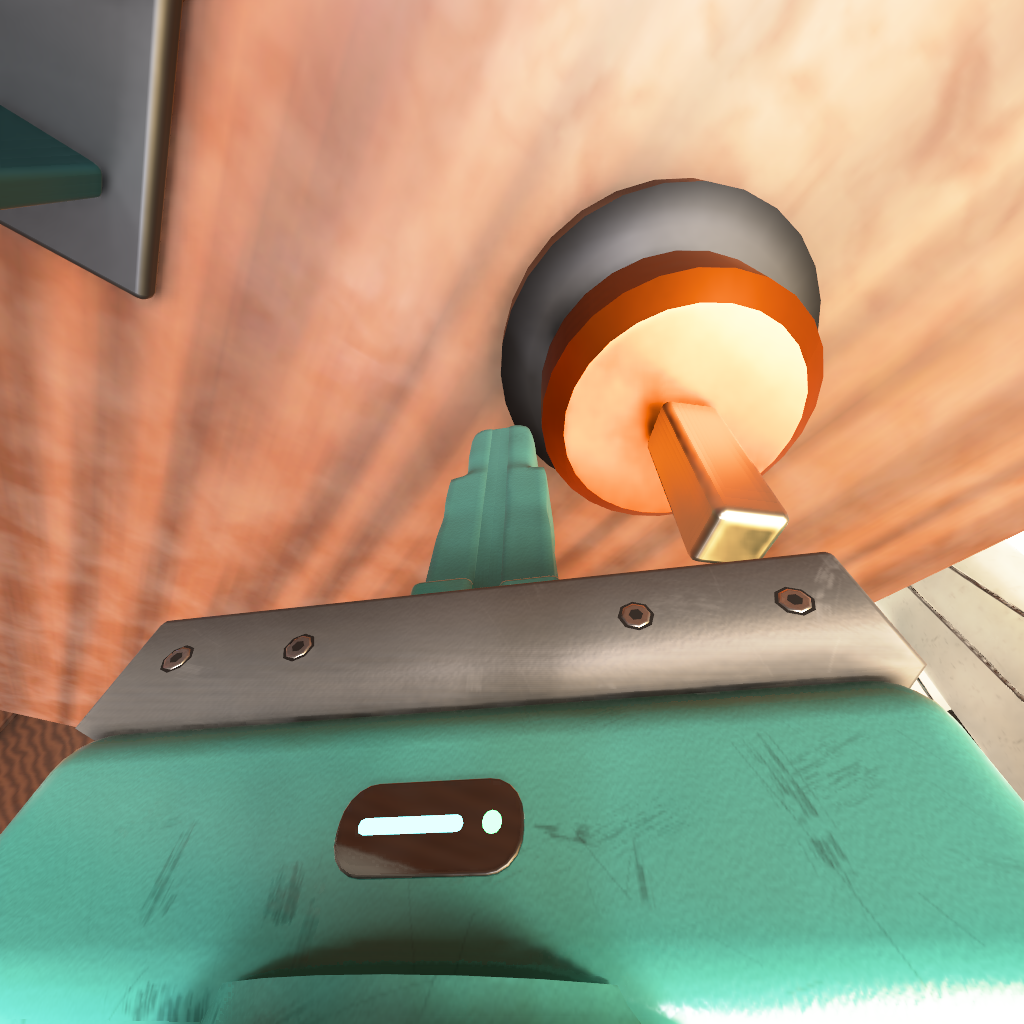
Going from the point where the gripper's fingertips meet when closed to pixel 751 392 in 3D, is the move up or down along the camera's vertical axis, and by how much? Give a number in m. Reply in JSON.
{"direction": "up", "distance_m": 0.020}

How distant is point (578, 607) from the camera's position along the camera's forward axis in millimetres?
62

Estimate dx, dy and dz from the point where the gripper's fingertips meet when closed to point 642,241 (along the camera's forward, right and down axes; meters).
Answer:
(0.002, 0.049, -0.077)

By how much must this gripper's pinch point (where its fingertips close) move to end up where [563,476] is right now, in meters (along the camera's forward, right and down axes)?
(0.028, 0.024, 0.006)

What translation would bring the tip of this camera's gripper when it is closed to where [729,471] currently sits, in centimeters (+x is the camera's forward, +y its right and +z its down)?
(-3.4, 6.2, 1.0)

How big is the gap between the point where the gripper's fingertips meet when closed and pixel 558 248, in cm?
8.1

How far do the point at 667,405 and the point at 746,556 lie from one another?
0.193 ft

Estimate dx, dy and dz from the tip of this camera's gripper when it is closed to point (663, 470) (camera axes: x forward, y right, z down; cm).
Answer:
(-1.1, 5.2, 0.7)

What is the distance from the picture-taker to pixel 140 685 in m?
0.064

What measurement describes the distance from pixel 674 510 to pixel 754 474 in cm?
2.3

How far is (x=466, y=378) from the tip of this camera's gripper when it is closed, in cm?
8.1

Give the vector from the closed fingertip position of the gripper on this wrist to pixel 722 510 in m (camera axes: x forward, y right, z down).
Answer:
(-0.047, 0.054, 0.021)

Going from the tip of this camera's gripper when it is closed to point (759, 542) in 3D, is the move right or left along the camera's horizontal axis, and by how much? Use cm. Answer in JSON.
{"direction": "right", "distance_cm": 6.6}

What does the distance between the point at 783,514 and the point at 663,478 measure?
0.040 meters

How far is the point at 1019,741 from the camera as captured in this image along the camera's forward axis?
2.025ft

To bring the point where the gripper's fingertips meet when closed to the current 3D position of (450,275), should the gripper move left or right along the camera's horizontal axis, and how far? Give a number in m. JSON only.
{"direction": "left", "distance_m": 0.025}

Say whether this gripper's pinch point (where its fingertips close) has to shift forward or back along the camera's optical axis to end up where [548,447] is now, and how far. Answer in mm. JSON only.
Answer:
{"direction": "forward", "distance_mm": 19}

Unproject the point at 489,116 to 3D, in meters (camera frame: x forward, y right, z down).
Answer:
(0.150, -0.008, -0.140)

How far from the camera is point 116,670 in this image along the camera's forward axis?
0.430 metres

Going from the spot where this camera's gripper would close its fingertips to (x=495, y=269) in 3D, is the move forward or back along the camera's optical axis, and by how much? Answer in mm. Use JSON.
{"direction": "forward", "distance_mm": 31}
